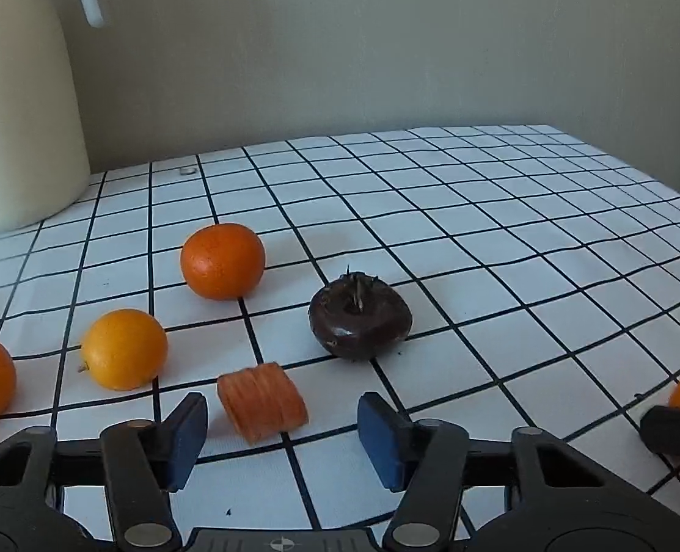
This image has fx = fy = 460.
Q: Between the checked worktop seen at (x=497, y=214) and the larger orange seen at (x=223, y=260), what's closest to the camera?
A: The larger orange
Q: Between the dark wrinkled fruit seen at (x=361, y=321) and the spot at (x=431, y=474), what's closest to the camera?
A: The spot at (x=431, y=474)
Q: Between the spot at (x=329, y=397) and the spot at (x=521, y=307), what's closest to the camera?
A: The spot at (x=329, y=397)
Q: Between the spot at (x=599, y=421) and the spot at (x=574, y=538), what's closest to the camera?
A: The spot at (x=574, y=538)
